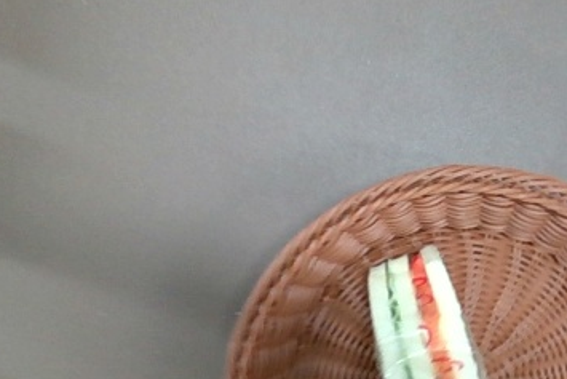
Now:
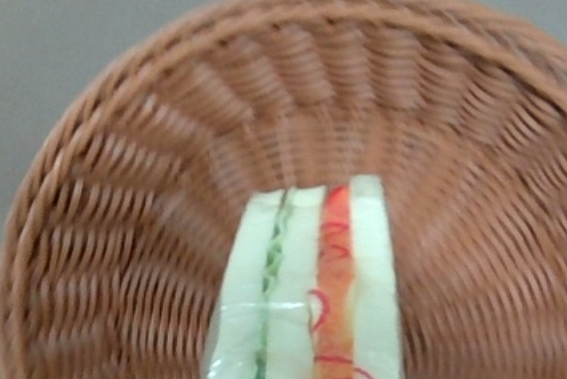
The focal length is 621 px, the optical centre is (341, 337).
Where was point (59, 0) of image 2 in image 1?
[221, 196]
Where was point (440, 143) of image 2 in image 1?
[497, 246]
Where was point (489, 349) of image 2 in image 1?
[551, 372]
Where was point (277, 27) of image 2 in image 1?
[391, 205]
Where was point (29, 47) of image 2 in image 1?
[203, 230]
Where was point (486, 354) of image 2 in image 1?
[550, 376]
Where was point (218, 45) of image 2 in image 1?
[356, 222]
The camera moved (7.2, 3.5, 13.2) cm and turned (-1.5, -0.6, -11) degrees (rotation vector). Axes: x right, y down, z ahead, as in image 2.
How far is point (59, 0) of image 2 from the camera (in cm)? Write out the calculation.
Match in image 1: (221, 196)
Lens distortion: small
Without the rotation = (221, 196) rotated by (1.5, 0.6, 11) degrees = (258, 159)
Shift in x = 258 − 59 = 199 px
Pixels from centre = 258 − 341 = -83 px
Depth = (focal length × move right − pixels from centre × move ahead) ÷ shift = (621 × 7.2 − (-83) × 13.2) ÷ 199 = (4471.2 − (-1095.6)) ÷ 199 = 5566.8 ÷ 199 = 28.0 cm
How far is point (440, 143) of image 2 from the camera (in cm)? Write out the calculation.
Match in image 1: (497, 246)
Lens distortion: small
Without the rotation = (497, 246) rotated by (1.5, 0.6, 11) degrees = (521, 261)
Shift in y = 261 − 143 = 118 px
Pixels from centre = 261 − 337 = -76 px
Depth = (focal length × move down − pixels from centre × move ahead) ÷ shift = (621 × 3.5 − (-76) × 13.2) ÷ 118 = (2173.5 − (-1003.2)) ÷ 118 = 3176.7 ÷ 118 = 26.9 cm
